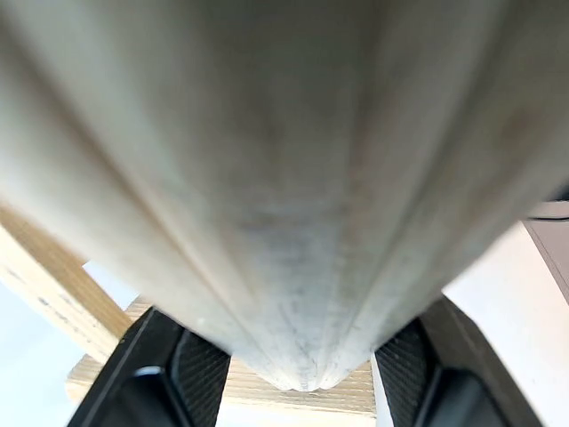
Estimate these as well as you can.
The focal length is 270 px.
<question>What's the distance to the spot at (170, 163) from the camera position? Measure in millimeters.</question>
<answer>~39 mm</answer>
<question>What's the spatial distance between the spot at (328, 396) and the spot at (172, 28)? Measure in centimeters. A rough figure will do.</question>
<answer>~12 cm</answer>
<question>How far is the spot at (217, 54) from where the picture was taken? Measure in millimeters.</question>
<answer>~31 mm</answer>
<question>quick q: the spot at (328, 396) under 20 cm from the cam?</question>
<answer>Yes</answer>
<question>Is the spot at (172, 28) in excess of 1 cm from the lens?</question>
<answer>Yes</answer>
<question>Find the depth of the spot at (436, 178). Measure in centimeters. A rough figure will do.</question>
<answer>~4 cm</answer>
